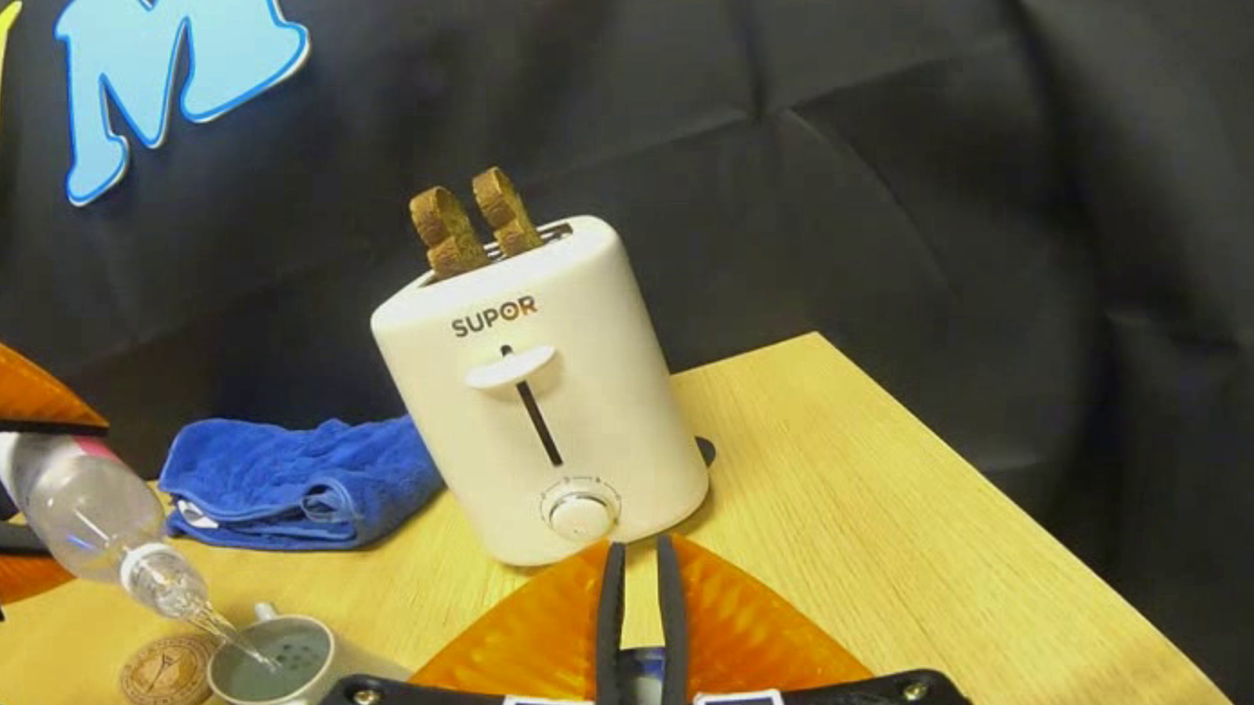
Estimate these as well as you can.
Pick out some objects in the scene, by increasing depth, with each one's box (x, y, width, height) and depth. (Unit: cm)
white toaster: [370, 215, 338, 351], 23.1 cm
blue towel: [161, 418, 280, 132], 30.3 cm

